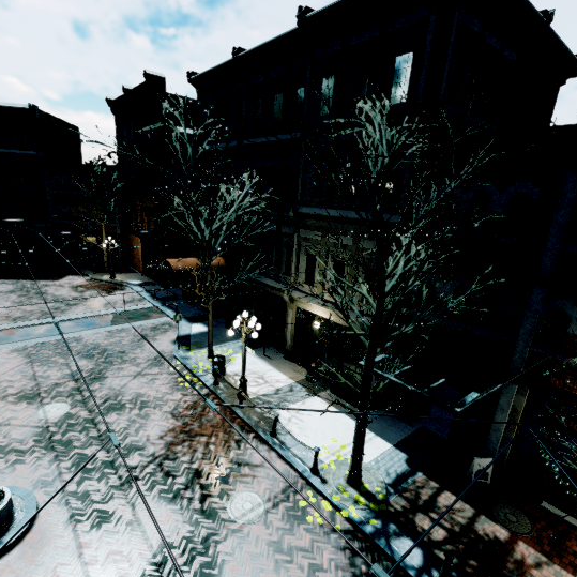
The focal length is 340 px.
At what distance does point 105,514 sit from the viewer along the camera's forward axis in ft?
27.1

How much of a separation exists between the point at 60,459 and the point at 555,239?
15.0 meters

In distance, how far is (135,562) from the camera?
284 inches

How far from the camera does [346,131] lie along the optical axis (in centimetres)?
784

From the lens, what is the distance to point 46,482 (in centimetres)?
904

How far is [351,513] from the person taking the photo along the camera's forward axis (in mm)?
8789

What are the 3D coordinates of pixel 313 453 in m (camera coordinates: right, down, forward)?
(0.78, 5.36, 10.85)

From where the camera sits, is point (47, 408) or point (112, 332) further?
point (112, 332)

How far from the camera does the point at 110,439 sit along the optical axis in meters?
3.93

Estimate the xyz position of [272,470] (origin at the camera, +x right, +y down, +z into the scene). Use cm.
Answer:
(-51, 559, 1018)

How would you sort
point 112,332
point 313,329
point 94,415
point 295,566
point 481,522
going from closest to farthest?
1. point 295,566
2. point 481,522
3. point 94,415
4. point 313,329
5. point 112,332

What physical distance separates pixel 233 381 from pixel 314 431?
4.47m

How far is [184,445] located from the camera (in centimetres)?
1088

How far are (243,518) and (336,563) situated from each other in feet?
8.11

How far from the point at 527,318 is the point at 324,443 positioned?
23.2 ft

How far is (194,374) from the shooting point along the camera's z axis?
15.2m

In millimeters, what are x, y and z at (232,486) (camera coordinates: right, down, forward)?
(-1608, 5693, 9462)

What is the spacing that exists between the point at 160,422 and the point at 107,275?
23.2m

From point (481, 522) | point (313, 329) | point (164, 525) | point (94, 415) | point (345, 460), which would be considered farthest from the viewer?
point (313, 329)

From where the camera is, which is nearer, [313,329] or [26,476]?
[26,476]

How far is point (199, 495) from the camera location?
29.8 ft

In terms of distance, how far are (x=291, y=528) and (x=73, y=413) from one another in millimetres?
8831

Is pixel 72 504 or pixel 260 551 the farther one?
pixel 72 504
